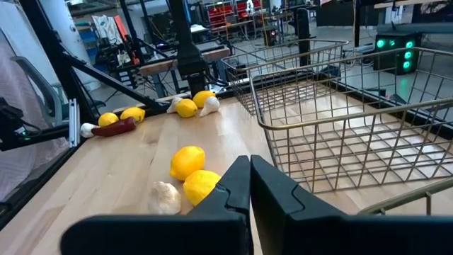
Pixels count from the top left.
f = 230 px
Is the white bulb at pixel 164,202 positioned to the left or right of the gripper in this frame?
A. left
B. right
A
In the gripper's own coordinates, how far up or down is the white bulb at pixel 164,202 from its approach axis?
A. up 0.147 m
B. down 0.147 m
B
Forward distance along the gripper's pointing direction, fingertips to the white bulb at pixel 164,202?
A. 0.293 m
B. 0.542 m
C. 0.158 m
C
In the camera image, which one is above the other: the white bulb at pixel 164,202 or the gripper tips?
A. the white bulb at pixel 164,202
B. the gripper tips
B
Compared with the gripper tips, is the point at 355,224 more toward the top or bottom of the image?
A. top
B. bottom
B
